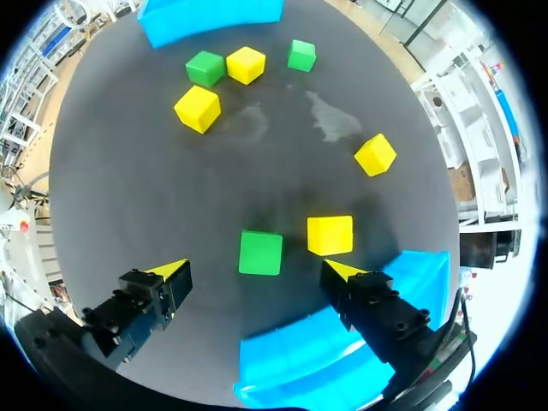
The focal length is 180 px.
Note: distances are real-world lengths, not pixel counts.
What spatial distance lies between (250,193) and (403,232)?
18.1 centimetres

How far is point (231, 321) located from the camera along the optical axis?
14.1 cm

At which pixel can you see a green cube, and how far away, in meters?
[261, 253], 0.121 meters

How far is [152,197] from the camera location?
0.493ft

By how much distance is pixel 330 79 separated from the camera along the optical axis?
0.590 ft

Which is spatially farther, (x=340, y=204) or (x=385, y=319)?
(x=340, y=204)

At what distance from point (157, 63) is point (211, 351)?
1.206 ft

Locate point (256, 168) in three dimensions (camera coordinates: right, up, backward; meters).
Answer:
(-0.006, 0.028, -0.159)

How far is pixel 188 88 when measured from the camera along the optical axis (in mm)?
166

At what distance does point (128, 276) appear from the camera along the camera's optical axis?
62 millimetres

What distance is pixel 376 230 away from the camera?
0.160 m

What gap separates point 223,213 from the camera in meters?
0.153

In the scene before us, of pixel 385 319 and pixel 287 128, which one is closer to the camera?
pixel 385 319

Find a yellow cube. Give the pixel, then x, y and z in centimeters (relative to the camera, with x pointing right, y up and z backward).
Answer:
[330, 235], at (5.0, -2.7, -12.8)

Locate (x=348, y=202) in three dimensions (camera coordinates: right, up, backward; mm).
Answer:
(82, -2, -161)

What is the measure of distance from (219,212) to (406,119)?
281 mm

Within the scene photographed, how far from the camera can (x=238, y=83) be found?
0.558 feet

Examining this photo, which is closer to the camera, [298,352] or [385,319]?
[385,319]

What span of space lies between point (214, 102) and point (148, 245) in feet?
0.480
